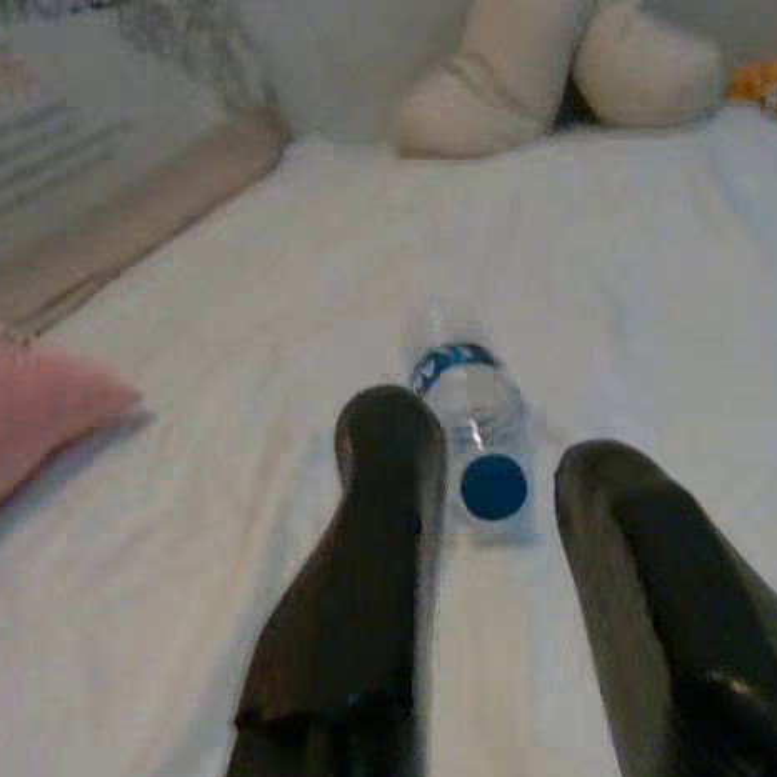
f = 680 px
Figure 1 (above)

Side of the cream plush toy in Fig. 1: right.
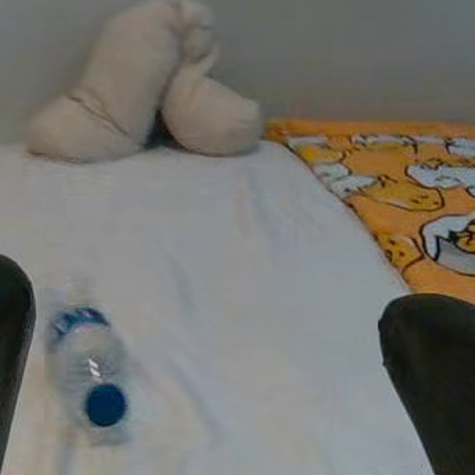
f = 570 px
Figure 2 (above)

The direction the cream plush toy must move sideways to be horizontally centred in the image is right.
